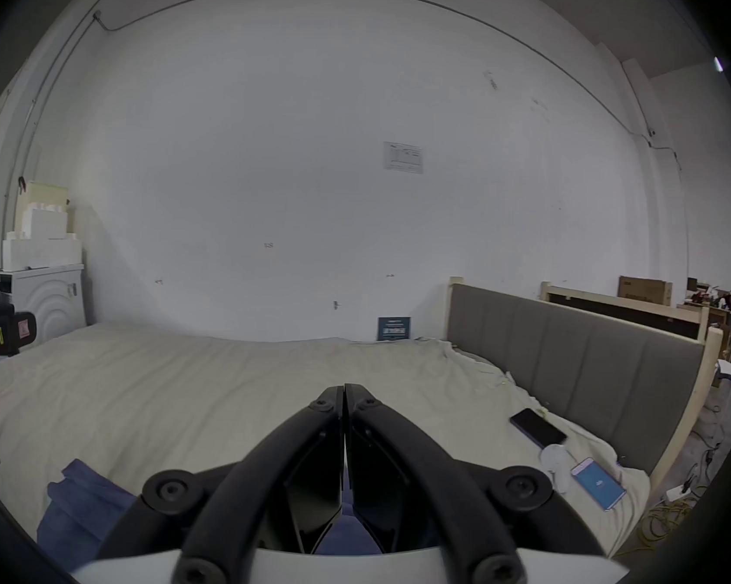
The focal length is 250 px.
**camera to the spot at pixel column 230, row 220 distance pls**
106.2 cm.

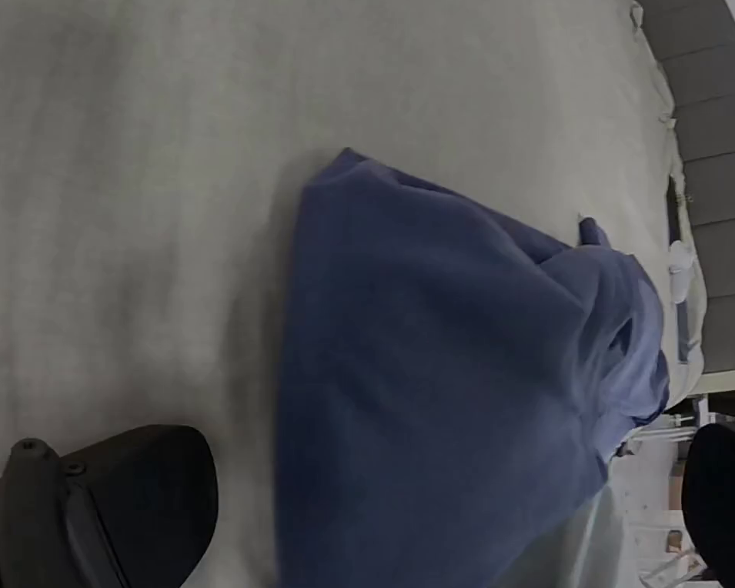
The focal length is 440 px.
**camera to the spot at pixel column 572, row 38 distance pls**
34.8 cm.

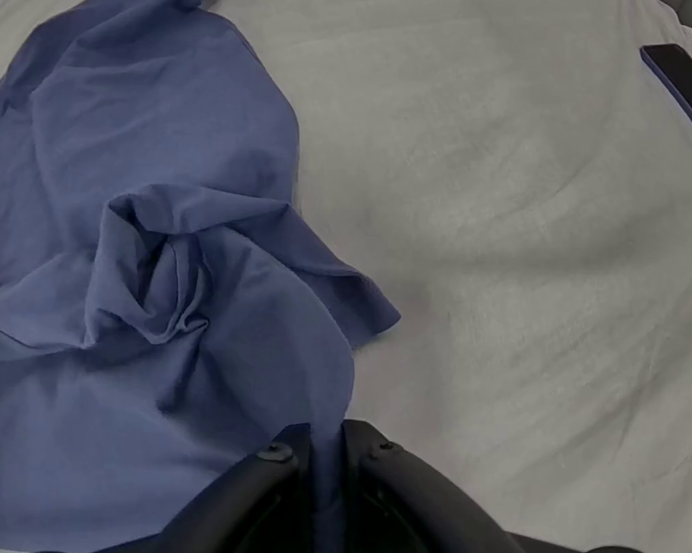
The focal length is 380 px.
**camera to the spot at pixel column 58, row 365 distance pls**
14.9 cm.

